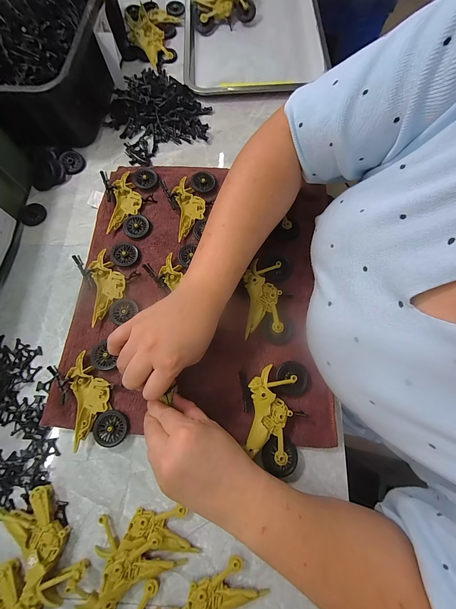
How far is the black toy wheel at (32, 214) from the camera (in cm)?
38.4
